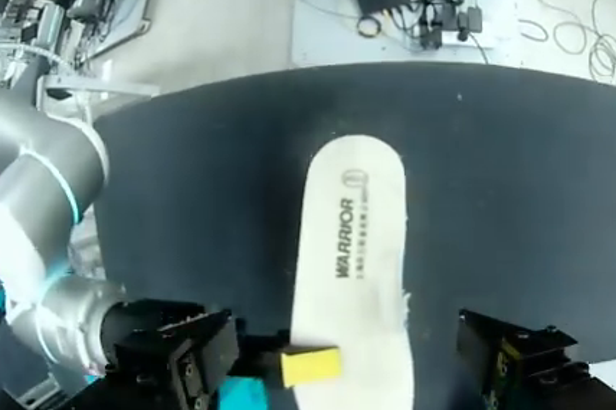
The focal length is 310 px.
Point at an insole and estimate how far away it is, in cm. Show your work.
Position in the image: (350, 302)
Endpoints: (294, 303), (403, 299)
Apparent size = √((403 - 294)² + (303 - 299)²) = 109 px
True size ≈ 7.1 cm
Distance = focal length × true size / apparent size = 310 × 7.1 / 109 = 20.2 cm
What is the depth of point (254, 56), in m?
1.091
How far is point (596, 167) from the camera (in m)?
0.261
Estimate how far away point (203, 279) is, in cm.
42.5
